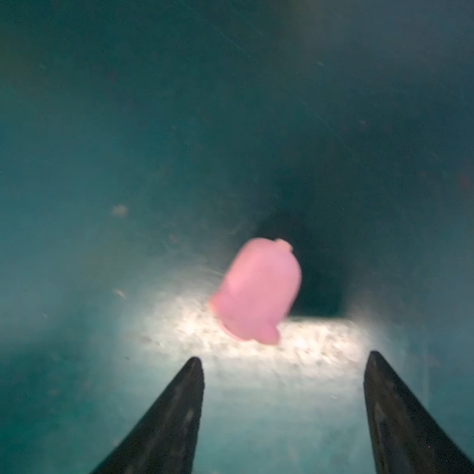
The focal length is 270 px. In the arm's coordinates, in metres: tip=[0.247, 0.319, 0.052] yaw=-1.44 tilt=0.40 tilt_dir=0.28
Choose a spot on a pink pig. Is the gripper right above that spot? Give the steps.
Pink pig: at (271, 295)
Going straight down, the gripper lands at: (277, 336)
Offset right in the picture ≈ -0.003 m
Offset up in the picture ≈ 0.018 m
Picture right, in the arm's axes = (cos(yaw), sin(yaw)) = (cos(-1.44), sin(-1.44)) = (0.130, -0.991)
Picture up, in the arm's axes = (-sin(yaw), cos(yaw)) = (0.991, 0.130)
Move = offset right · picture right + offset up · picture up = -0.003 · (0.130, -0.991) + 0.018 · (0.991, 0.130) = (0.017, 0.005) m
New position = tip + move = (0.247, 0.319) + (0.017, 0.005) = (0.264, 0.324) m
Length of the move = √(0.017² + 0.005²) = 0.018 m
Lined up (within 0.02 m)? 0.018 < 0.02, so yes
